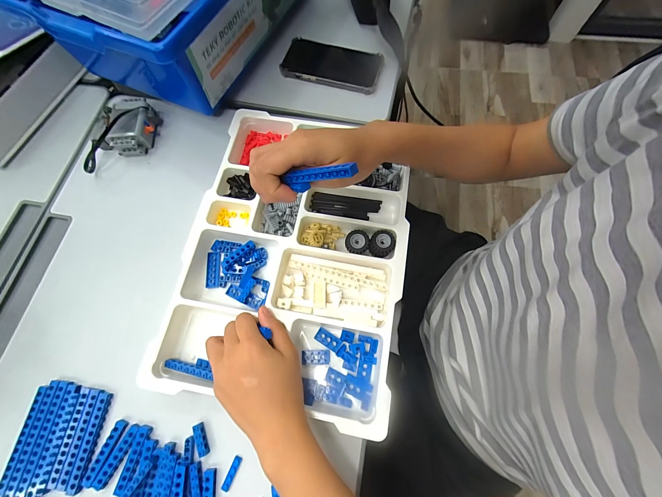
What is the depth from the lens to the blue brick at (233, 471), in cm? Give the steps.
Opposite edges: (240, 455), (223, 492)
True size across the view ≈ 4.2 cm
Size in pixels = √((240 - 223)² + (492 - 455)²) = 41 px
Focal length ≈ 280 px
Depth = focal length · true size / size in pixels = 280 · 4.2 / 41 = 28.7 cm
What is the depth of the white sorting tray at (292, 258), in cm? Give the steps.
Opposite edges: (266, 112), (203, 394)
True size across the view ≈ 37.2 cm
Size in pixels = √((266 - 203)² + (394 - 112)²) = 289 px
Depth = focal length · true size / size in pixels = 280 · 37.2 / 289 = 36.0 cm
